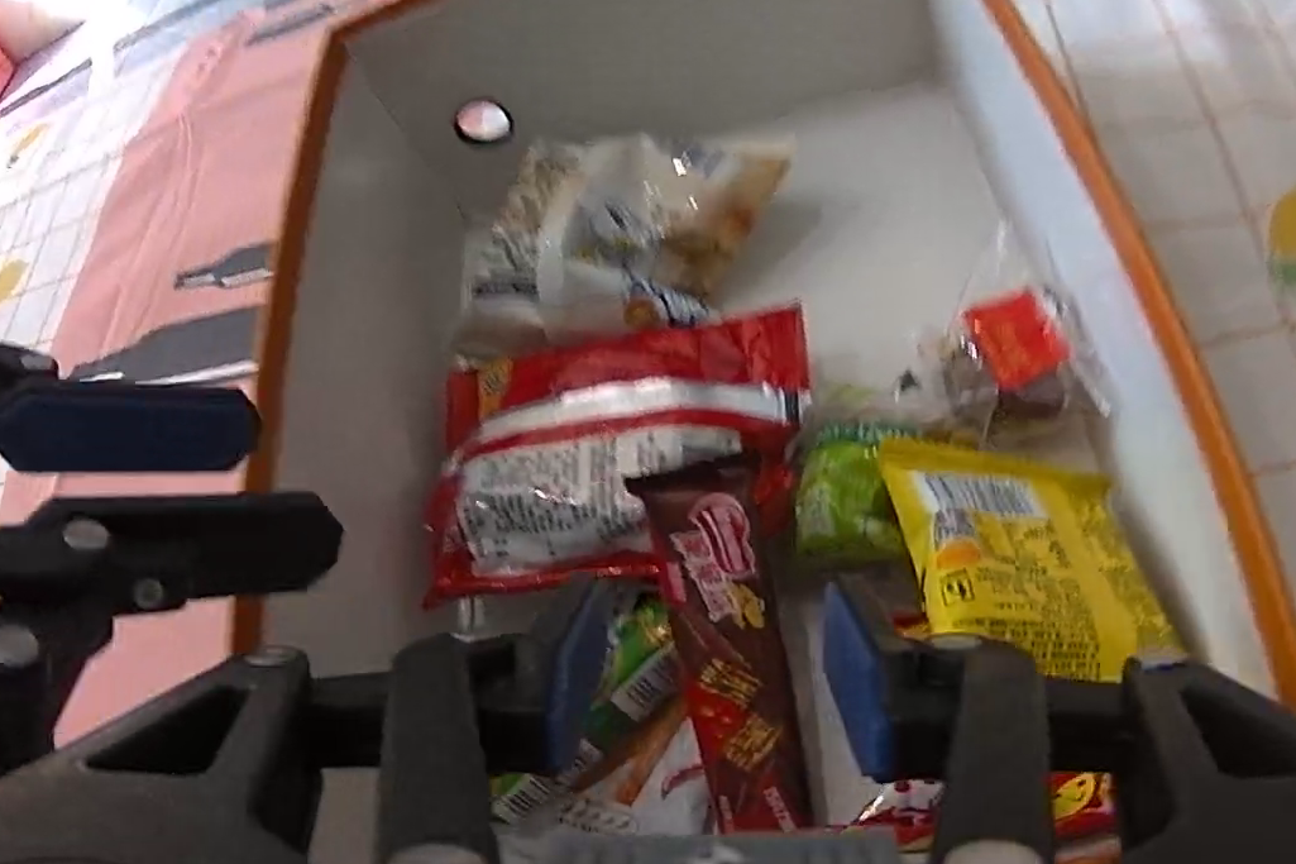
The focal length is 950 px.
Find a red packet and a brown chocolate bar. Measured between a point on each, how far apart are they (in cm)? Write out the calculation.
Red packet: at (607, 444), depth: about 26.5 cm
Brown chocolate bar: at (727, 621), depth: about 23.4 cm
Offset across the image: about 5.4 cm
Depth offset = 26.5 - 23.4 = 3.1 cm
Total distance = sqrt(offset across the image^2 + depth offset^2) = sqrt(5.4^2 + 3.1^2) = 6.2 cm
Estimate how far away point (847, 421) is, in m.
0.264
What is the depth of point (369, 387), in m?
0.280
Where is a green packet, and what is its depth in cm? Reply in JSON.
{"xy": [841, 501], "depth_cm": 24.7}
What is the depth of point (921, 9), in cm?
33.8
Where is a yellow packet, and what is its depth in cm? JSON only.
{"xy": [1012, 558], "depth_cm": 21.2}
